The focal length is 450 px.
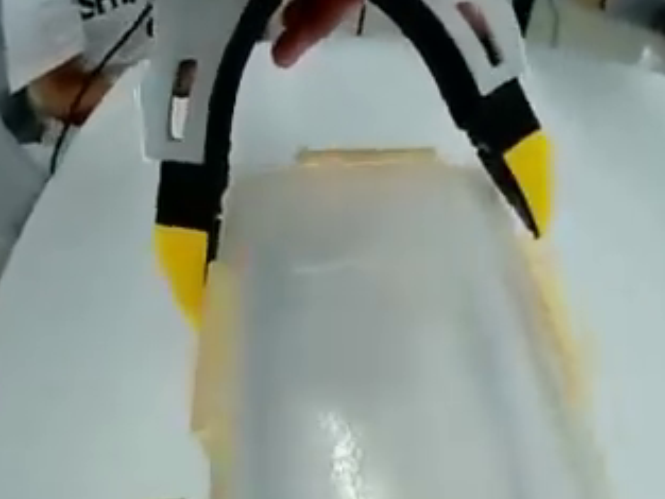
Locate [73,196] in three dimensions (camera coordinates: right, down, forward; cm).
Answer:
(-20.7, -4.8, 31.3)

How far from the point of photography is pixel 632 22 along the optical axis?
138.24 inches

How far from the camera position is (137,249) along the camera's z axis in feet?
0.874

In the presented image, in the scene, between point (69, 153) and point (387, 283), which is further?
point (69, 153)

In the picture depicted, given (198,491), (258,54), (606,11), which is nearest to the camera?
(198,491)

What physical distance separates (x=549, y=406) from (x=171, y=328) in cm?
19.3

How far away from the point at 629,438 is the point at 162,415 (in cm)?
22.4

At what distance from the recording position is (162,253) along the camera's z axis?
0.519 ft

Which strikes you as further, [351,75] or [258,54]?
[258,54]

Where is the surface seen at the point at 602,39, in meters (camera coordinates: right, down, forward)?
(2.054, -1.830, 2.918)

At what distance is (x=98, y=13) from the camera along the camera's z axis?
1.985 feet

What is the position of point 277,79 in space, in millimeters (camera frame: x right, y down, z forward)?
(-59, -165, 417)

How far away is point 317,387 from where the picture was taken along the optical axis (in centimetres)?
19.7

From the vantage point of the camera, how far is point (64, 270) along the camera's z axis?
0.260 metres

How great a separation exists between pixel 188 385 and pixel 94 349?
65 millimetres

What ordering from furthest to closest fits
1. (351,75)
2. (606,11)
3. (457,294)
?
1. (606,11)
2. (351,75)
3. (457,294)

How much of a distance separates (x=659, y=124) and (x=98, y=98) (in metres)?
0.773

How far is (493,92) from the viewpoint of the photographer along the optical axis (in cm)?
14.8

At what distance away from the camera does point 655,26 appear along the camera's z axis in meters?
3.385

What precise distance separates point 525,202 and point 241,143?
235 mm

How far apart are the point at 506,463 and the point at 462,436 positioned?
0.023 m

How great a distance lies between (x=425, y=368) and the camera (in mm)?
200

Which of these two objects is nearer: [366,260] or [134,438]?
[134,438]
